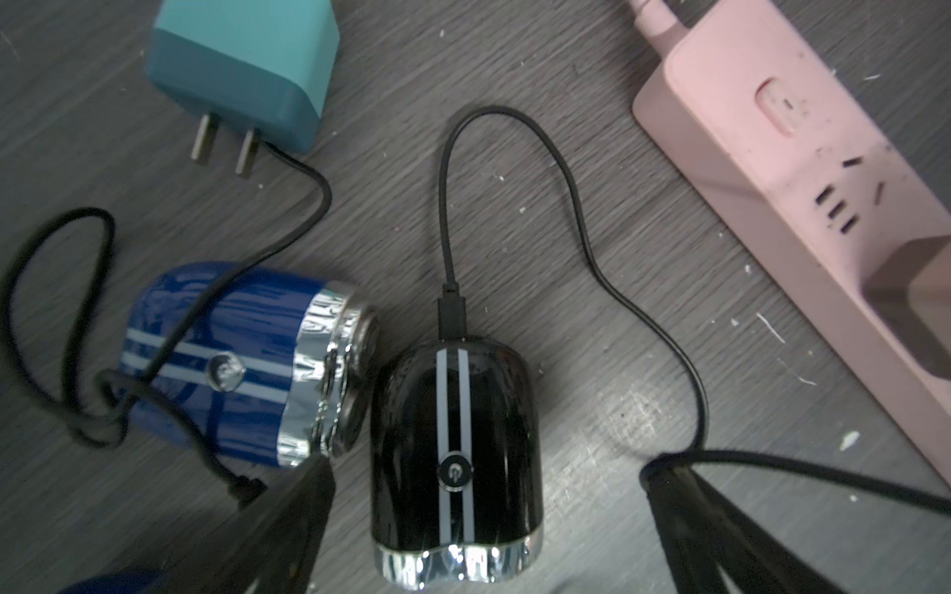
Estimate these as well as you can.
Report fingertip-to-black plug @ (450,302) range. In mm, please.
It measures 49 mm.
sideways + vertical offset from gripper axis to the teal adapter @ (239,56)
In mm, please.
Just 70 mm to the left and 100 mm up.
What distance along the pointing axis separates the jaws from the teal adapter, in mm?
About 50 mm, forward only.
